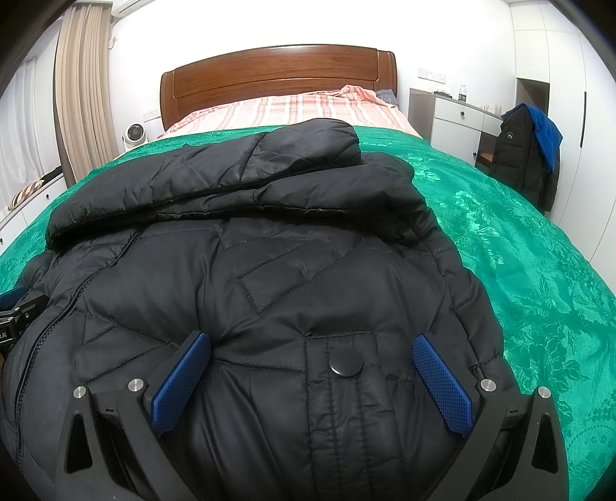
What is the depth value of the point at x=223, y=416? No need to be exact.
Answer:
7 cm
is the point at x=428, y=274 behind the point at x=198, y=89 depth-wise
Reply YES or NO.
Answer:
NO
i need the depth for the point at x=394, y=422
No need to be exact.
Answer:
7 cm
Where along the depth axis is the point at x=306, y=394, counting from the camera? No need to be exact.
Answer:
8 cm
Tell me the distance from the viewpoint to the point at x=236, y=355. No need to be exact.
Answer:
10 cm
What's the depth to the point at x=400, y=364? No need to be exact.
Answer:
9 cm
